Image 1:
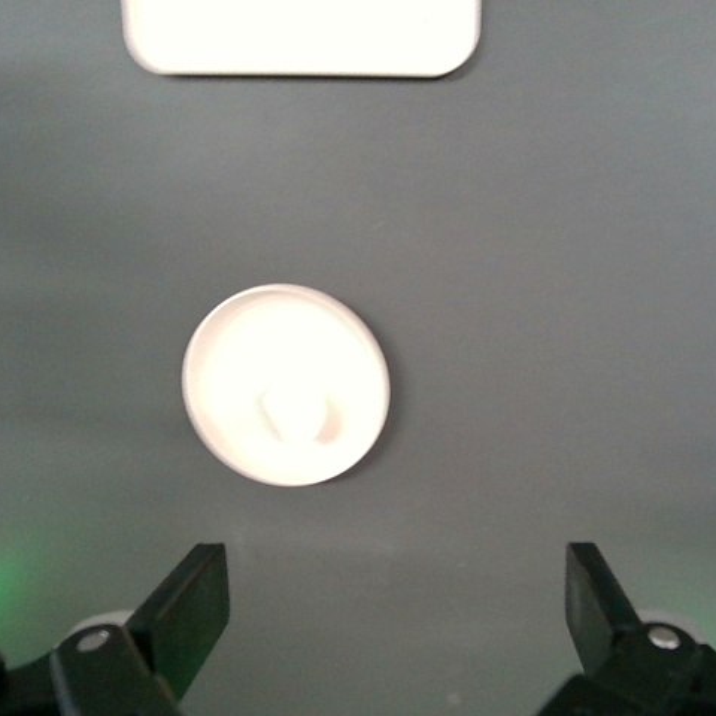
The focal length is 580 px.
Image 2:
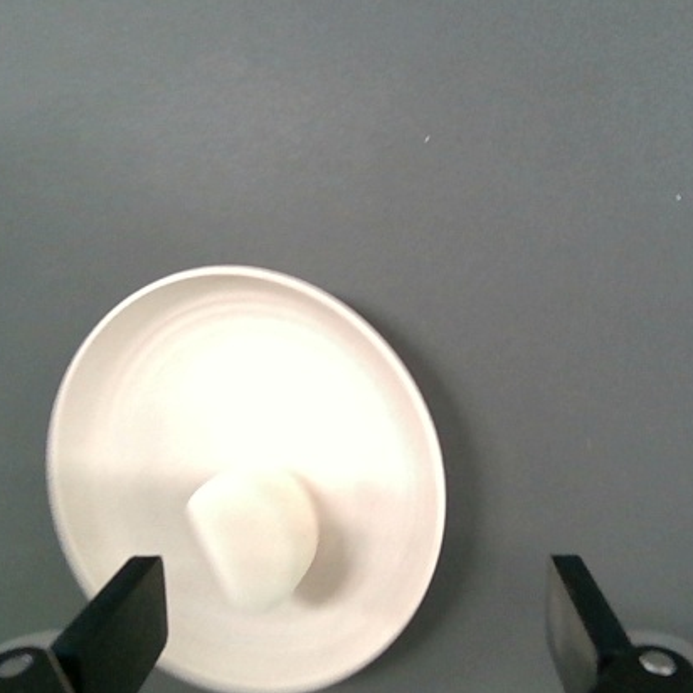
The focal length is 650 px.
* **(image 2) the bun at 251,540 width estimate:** 0.052 m.
